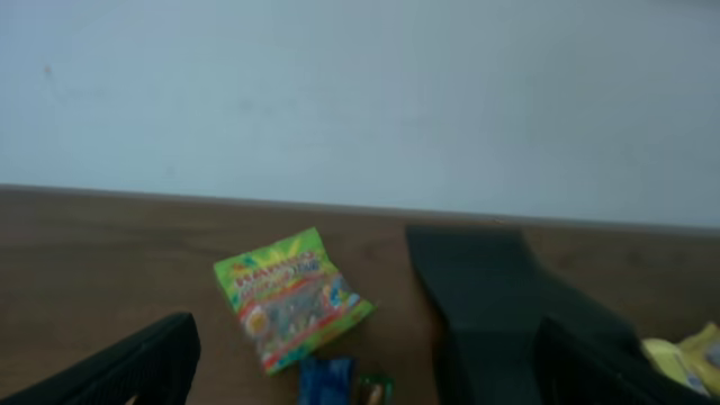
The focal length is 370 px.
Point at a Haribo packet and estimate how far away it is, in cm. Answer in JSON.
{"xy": [296, 304], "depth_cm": 42.8}
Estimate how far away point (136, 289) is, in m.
0.441
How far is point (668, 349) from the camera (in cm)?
39.4
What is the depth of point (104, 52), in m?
0.481
